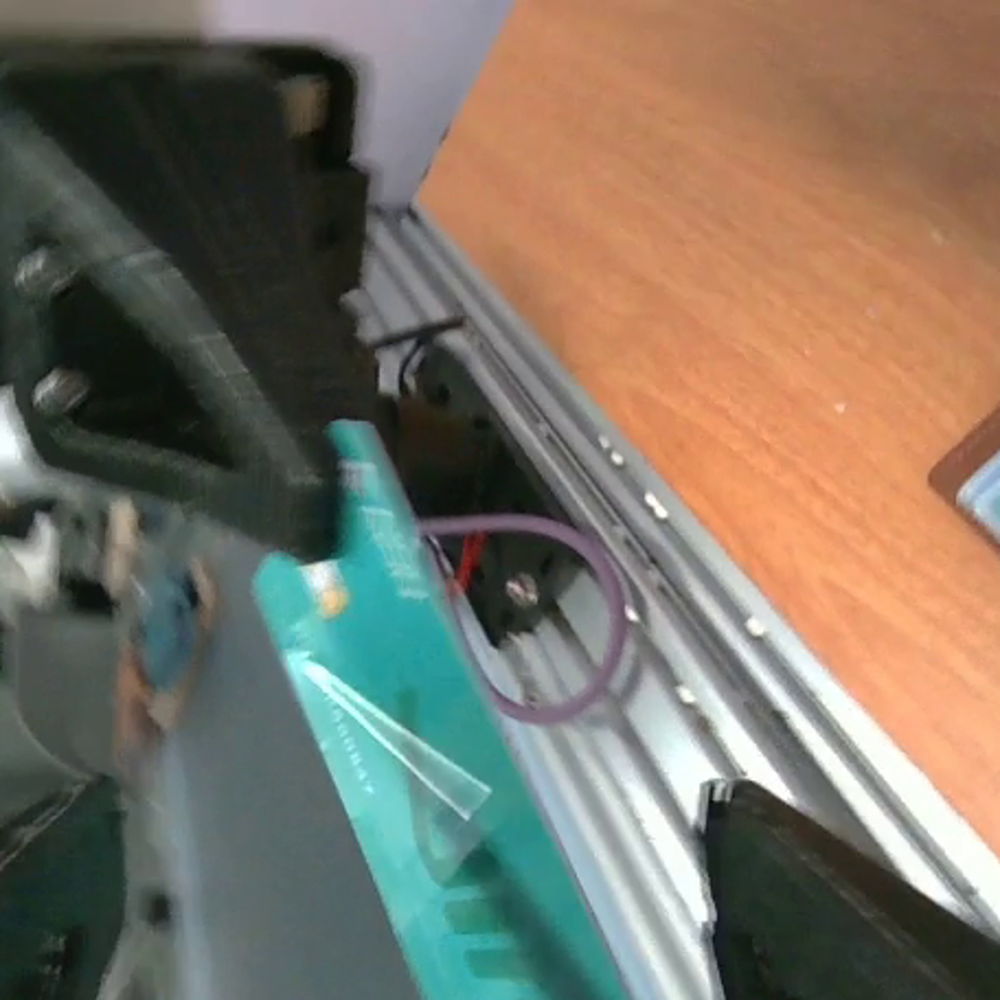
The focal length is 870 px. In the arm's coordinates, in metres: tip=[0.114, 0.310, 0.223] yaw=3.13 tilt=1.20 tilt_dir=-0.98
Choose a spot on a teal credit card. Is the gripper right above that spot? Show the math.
Teal credit card: pixel (490, 919)
Spot straight below the gripper: (481, 829)
Gap right in the image ≈ -0.003 m
Gap up in the image ≈ -0.010 m
Image right, in the arm's axes = (cos(yaw), sin(yaw)) = (cos(3.13), sin(3.13)) = (-1.000, 0.012)
Image up, in the arm's axes = (-sin(yaw), cos(yaw)) = (-0.012, -1.000)
Move = gap right × image right + gap up × image up = -0.003 × (-1.000, 0.012) + (-0.010) × (-0.012, -1.000) = (0.003, 0.010) m
New position = tip + move = (0.114, 0.310) + (0.003, 0.010) = (0.117, 0.320) m
Length of the move = √(0.003² + 0.010²) = 0.010 m
Lined up (within 0.02 m)? 0.010 < 0.02, so yes
